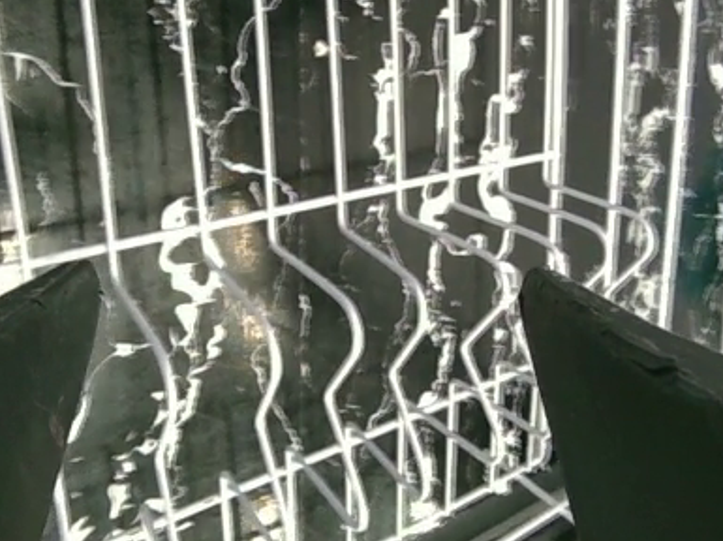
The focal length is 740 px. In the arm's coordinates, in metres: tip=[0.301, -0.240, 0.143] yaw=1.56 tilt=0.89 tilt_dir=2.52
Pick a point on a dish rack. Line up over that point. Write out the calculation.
Dish rack: at (312, 339)
Spot straight below the gripper: (100, 189)
Error right in the picture: about 0.094 m
Error up in the picture: about -0.077 m
Picture right, in the arm's axes = (cos(yaw), sin(yaw)) = (cos(1.56), sin(1.56)) = (0.011, 1.000)
Picture up, in the arm's axes = (-sin(yaw), cos(yaw)) = (-1.000, 0.011)
Move = error right * picture right + error up * picture up = 0.094 * (0.011, 1.000) + (-0.077) * (-1.000, 0.011) = (0.078, 0.093) m
Target = tip + move = (0.301, -0.240) + (0.078, 0.093) = (0.379, -0.147) m
Length of the move = sqrt(0.078^2 + 0.093^2) = 0.121 m
Lined up before moving (within 0.02 m)? 0.121 >= 0.02, so no
